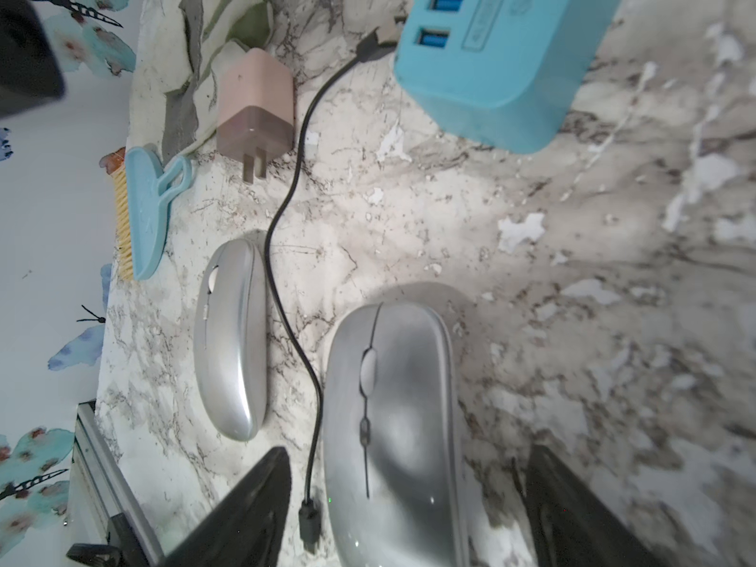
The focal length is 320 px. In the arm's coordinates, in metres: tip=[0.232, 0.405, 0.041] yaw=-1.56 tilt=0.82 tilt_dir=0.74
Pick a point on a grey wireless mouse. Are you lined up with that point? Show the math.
Grey wireless mouse: pixel (229, 327)
Spot straight below the gripper: (413, 460)
Offset right in the image: about -0.118 m
Offset up in the image: about 0.036 m
Image right, in the arm's axes = (cos(yaw), sin(yaw)) = (cos(-1.56), sin(-1.56)) = (0.011, -1.000)
Image up, in the arm's axes = (-sin(yaw), cos(yaw)) = (1.000, 0.011)
Move = offset right * image right + offset up * image up = -0.118 * (0.011, -1.000) + 0.036 * (1.000, 0.011) = (0.035, 0.118) m
Goal = tip + move = (0.232, 0.405) + (0.035, 0.118) = (0.267, 0.523) m
Distance to move = sqrt(0.035^2 + 0.118^2) = 0.123 m
Lined up (within 0.02 m)? 0.123 >= 0.02, so no
